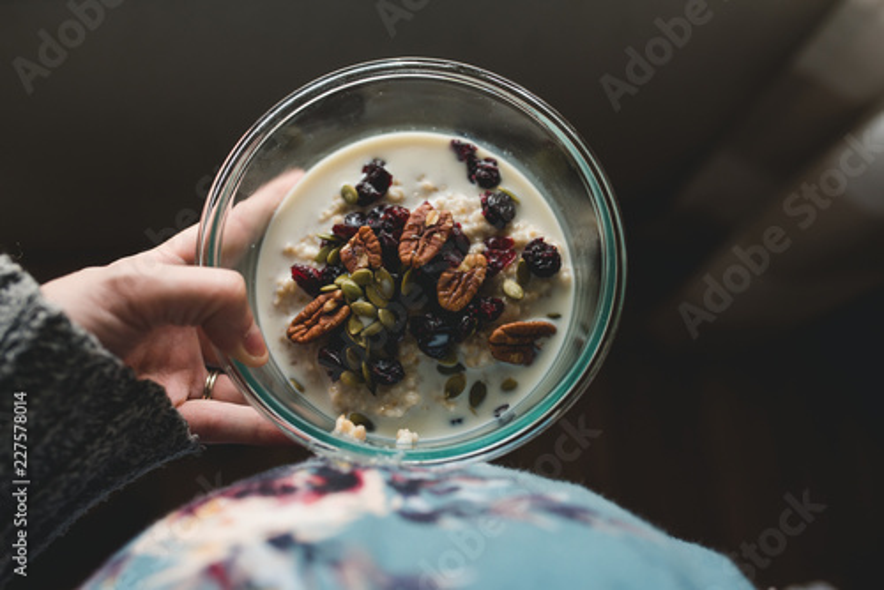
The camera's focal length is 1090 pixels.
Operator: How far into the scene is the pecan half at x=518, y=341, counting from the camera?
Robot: 42.1 centimetres
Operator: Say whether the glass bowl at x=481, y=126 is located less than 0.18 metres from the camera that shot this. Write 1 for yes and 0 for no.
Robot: 0
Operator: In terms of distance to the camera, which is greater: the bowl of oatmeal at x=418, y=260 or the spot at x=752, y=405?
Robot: The spot at x=752, y=405
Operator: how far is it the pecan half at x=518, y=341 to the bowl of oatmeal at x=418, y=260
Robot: 5.0 centimetres
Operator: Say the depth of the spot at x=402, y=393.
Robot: 42.2 centimetres
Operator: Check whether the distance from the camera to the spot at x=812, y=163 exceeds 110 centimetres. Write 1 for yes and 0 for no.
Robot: 0
